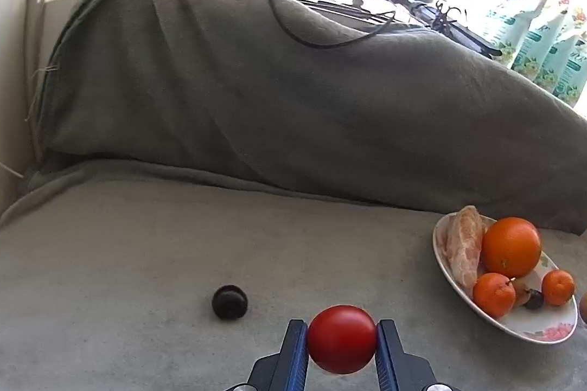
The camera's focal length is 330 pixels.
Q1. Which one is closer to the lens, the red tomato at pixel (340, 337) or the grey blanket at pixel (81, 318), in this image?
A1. the red tomato

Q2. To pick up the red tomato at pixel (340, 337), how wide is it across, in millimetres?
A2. 24 mm

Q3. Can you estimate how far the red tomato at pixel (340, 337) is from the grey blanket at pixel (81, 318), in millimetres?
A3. 185 mm

